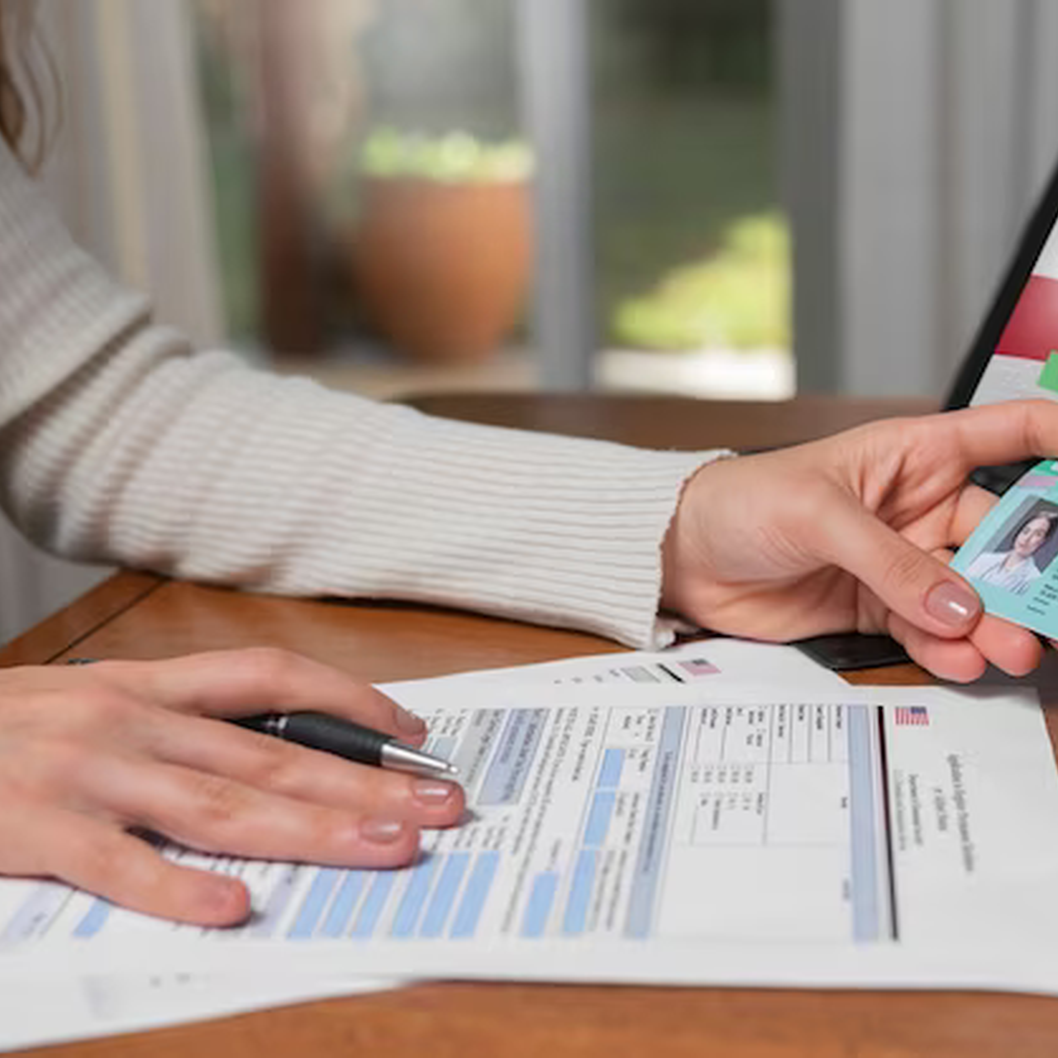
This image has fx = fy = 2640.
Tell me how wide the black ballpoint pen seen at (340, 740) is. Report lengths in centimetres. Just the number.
0.9
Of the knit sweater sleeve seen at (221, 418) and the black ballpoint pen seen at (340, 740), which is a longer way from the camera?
knit sweater sleeve
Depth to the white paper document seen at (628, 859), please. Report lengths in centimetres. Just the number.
60.3
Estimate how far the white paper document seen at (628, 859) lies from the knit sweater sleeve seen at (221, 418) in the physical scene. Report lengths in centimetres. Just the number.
27.4
